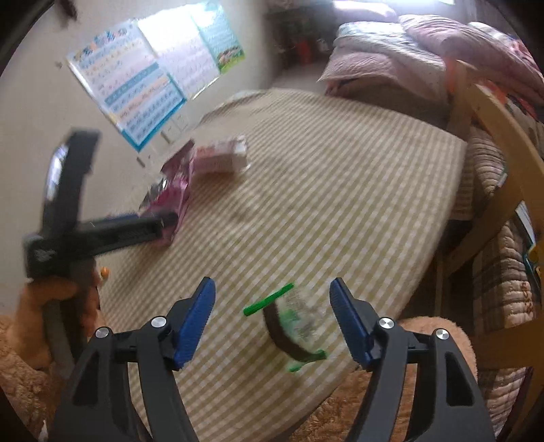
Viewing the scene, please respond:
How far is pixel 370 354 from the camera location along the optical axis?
0.200ft

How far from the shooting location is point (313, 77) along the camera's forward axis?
146.6 centimetres

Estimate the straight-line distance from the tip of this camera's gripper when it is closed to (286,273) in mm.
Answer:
49

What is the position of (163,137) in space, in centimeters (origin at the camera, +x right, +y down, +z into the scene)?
(-48.9, -40.9, 78.0)

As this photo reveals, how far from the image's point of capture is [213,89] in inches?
39.29

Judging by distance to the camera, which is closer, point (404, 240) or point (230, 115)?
point (404, 240)

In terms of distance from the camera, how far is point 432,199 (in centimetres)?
15.9

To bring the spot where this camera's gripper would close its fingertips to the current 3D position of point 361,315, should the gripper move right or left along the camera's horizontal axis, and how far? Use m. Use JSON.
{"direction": "right", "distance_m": 0.038}

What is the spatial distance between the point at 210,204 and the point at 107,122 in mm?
698

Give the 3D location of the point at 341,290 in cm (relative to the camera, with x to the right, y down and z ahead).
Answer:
(3.6, 3.2, 10.1)

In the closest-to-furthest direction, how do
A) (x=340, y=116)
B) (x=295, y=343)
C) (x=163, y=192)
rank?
1. (x=295, y=343)
2. (x=163, y=192)
3. (x=340, y=116)

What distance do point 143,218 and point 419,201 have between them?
252mm

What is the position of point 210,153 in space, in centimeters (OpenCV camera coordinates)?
(-8.4, -10.2, 26.1)

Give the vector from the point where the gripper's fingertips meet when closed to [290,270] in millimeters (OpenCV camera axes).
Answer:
(14, -1, 48)

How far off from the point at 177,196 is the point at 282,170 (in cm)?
13.3

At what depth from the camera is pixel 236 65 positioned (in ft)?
3.694

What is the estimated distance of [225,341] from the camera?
161mm

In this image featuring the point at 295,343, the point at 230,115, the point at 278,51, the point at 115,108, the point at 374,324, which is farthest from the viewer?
the point at 278,51

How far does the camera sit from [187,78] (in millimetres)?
812

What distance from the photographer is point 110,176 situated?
1.935ft

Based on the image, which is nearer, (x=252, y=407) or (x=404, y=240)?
(x=252, y=407)

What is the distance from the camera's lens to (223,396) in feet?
0.436

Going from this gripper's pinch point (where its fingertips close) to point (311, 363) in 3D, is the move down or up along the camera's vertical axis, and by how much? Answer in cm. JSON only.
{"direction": "down", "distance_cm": 6.3}

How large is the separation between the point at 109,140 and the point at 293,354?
0.860 meters

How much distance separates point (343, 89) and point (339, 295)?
383 mm

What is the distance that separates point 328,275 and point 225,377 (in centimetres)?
12.5

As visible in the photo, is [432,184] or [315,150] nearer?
[432,184]
